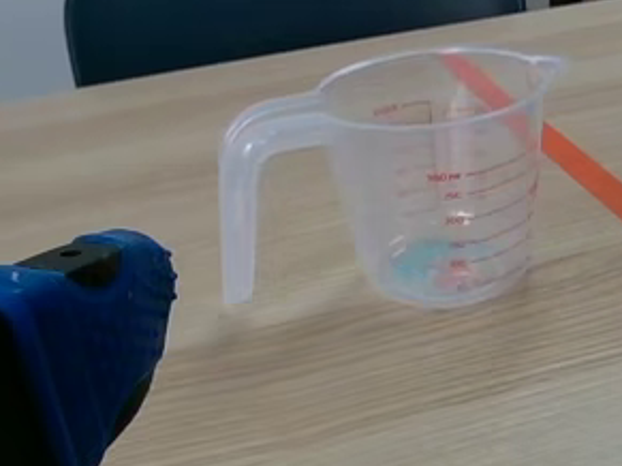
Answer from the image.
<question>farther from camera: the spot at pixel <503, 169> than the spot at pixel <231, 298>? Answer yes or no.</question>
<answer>No.</answer>
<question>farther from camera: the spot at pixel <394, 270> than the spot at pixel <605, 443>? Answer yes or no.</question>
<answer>Yes.</answer>
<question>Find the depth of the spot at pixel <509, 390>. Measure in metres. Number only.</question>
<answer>0.289</answer>
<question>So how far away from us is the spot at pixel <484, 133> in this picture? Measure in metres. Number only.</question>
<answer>0.291</answer>
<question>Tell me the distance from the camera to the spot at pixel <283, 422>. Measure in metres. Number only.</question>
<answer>0.294</answer>
